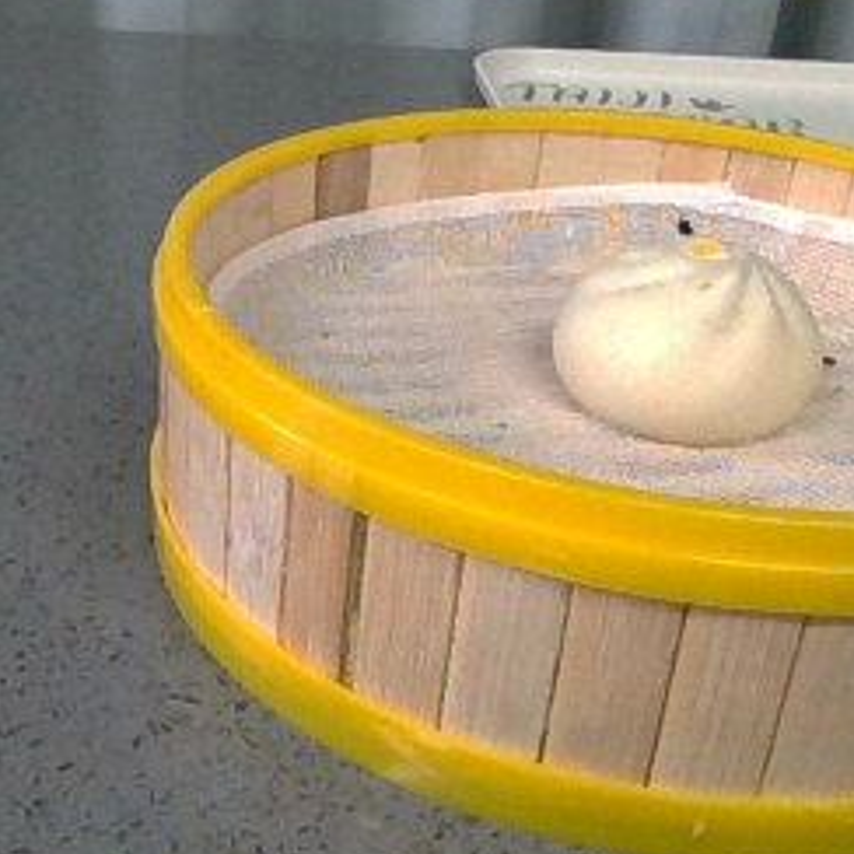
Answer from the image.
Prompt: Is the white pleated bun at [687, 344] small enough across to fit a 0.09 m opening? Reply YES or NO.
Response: YES

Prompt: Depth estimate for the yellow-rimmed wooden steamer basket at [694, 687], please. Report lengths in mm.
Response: 216 mm

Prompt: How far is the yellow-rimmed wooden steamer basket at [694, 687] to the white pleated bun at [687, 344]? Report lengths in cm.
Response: 9.9 cm

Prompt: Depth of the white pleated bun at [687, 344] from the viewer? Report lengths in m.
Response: 0.289 m

